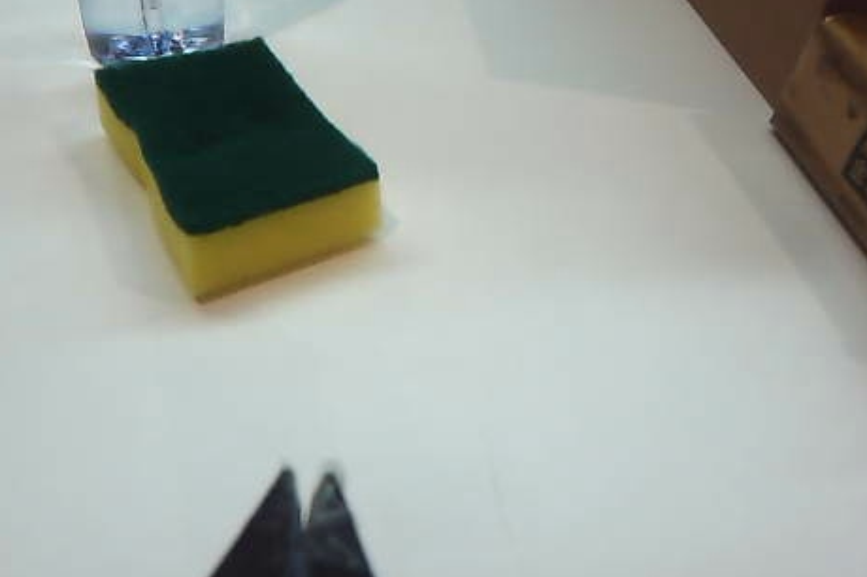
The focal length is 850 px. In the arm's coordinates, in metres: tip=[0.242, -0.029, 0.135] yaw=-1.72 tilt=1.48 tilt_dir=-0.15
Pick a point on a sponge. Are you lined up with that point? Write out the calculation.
Sponge: at (238, 163)
Going straight down, the gripper lands: below the image
Offset right in the image ≈ -0.042 m
Offset up in the image ≈ 0.181 m
Image right, in the arm's axes = (cos(yaw), sin(yaw)) = (cos(-1.72), sin(-1.72)) = (-0.149, -0.989)
Image up, in the arm's axes = (-sin(yaw), cos(yaw)) = (0.989, -0.149)
Move = offset right × image right + offset up × image up = -0.042 × (-0.149, -0.989) + 0.181 × (0.989, -0.149) = (0.185, 0.015) m
New position = tip + move = (0.242, -0.029) + (0.185, 0.015) = (0.427, -0.014) m
Distance to move = √(0.185² + 0.015²) = 0.186 m
Lined up (within 0.02 m)? 0.186 ≥ 0.02, so no
